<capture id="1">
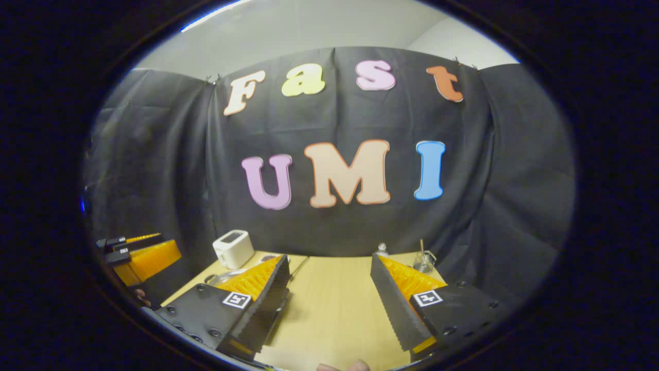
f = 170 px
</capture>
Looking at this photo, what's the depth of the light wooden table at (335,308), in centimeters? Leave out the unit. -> 45.9
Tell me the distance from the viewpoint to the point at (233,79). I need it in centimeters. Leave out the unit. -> 67.4
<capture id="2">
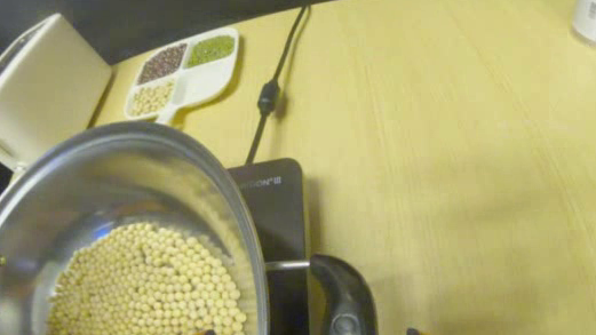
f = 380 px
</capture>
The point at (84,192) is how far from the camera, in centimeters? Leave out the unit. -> 24.8
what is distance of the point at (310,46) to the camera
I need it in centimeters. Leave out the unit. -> 43.0
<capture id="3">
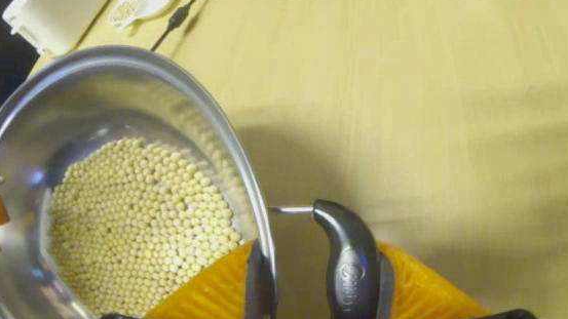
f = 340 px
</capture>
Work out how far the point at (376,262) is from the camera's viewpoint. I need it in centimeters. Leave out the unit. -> 12.1
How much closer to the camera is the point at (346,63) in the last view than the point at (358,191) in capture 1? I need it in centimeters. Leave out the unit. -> 41.7
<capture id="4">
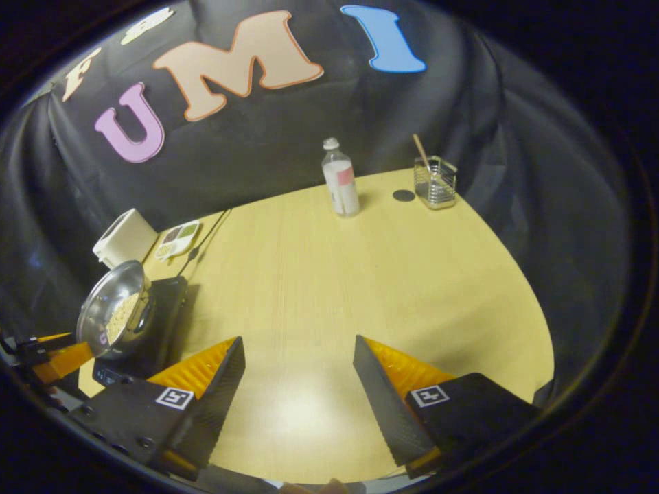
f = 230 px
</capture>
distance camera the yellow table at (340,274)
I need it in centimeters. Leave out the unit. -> 38.9
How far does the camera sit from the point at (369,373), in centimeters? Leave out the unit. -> 11.1
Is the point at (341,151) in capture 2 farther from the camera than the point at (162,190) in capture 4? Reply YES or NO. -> NO
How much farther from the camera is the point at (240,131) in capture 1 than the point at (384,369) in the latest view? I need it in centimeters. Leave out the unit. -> 63.8
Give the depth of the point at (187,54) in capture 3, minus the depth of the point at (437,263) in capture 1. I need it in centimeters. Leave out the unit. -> -36.9
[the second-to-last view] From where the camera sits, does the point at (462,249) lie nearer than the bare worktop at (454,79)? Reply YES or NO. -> YES
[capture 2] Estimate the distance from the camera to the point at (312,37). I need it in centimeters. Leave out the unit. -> 44.1
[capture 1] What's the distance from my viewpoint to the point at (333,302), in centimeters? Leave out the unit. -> 49.5
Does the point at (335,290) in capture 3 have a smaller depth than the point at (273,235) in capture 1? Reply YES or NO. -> YES
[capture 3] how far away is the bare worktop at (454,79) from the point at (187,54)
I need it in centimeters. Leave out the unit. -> 32.9
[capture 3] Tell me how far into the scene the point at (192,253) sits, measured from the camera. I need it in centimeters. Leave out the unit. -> 20.7
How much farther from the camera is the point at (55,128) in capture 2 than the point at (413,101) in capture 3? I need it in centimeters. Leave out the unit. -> 11.6
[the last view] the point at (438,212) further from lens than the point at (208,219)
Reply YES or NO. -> NO
